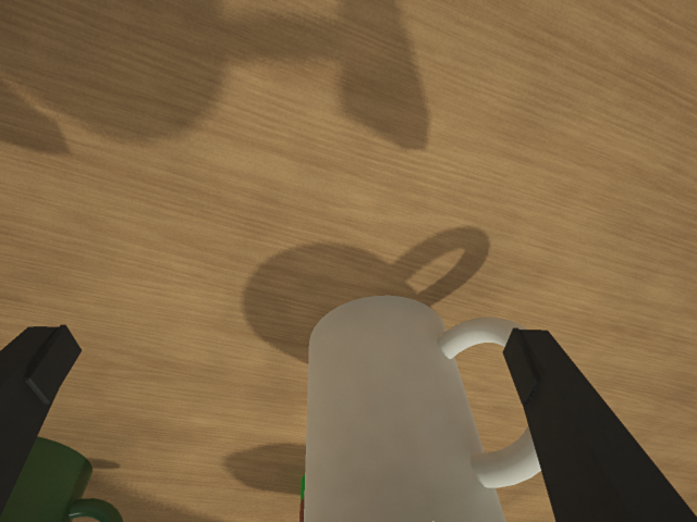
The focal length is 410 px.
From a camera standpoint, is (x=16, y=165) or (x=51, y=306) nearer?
(x=16, y=165)

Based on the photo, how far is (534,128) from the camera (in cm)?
13.4

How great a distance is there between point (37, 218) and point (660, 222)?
0.772 feet

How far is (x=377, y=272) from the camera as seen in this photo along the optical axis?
170mm

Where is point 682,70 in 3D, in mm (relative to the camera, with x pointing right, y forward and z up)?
(102, 125, 59)

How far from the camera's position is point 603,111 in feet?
0.43

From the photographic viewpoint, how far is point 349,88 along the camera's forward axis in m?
0.12

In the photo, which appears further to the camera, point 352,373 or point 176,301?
point 176,301

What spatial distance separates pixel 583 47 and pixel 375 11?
62mm

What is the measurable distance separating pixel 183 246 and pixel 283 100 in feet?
0.23

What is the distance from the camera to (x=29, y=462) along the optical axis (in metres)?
0.23

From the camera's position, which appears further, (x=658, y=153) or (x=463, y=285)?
(x=463, y=285)

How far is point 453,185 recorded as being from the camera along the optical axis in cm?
14.6

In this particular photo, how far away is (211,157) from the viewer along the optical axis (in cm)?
13.5

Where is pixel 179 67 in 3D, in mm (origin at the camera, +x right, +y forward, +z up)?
(-49, 117, 56)

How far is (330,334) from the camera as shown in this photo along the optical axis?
0.17 m

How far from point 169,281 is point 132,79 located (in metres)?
0.08
